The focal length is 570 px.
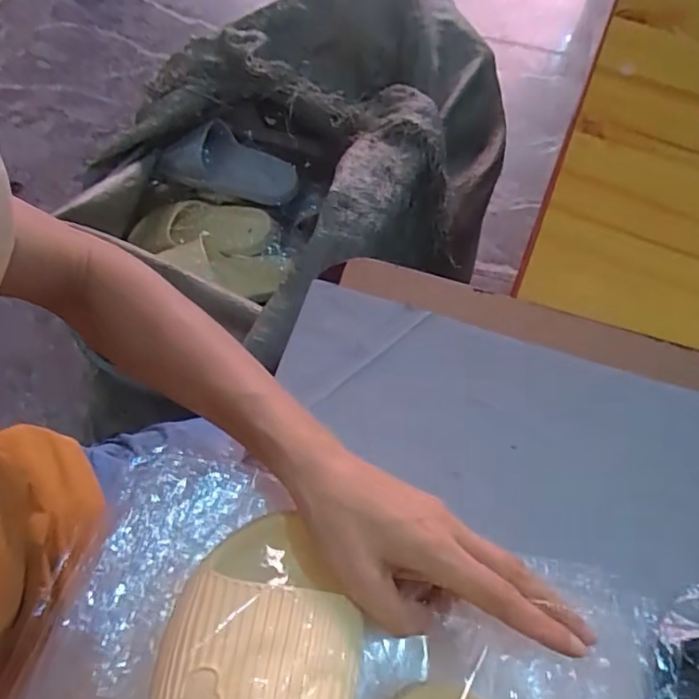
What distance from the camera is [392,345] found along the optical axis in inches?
16.72

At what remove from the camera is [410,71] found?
0.937 m

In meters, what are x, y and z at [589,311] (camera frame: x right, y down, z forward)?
(0.200, -0.032, 0.476)

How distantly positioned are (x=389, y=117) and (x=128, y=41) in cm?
131.1

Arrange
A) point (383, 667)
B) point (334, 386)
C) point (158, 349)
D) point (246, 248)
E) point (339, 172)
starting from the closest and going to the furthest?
1. point (383, 667)
2. point (158, 349)
3. point (334, 386)
4. point (339, 172)
5. point (246, 248)

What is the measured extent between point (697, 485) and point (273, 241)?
69.7cm

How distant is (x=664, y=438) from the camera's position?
402 mm

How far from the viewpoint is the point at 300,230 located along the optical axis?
1025 millimetres

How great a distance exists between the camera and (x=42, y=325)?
3.994ft

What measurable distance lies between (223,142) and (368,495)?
33.39 inches

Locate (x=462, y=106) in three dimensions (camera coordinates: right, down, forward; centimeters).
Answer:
(16.9, -36.4, 85.6)

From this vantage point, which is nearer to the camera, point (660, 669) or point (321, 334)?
point (660, 669)

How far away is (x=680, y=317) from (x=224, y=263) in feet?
2.176

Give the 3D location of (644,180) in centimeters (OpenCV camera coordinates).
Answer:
(25.1, -14.4, 48.6)

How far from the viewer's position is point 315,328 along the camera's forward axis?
427mm

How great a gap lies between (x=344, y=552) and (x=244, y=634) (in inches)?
2.46

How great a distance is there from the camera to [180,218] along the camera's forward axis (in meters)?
0.934

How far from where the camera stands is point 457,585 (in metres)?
0.296

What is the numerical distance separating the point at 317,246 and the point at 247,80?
0.401 metres

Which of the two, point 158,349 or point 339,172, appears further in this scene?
point 339,172

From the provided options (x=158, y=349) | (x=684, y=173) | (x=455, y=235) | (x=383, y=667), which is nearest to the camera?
(x=383, y=667)

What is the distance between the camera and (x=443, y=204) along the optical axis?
79.9 cm

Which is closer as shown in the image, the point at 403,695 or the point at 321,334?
the point at 403,695
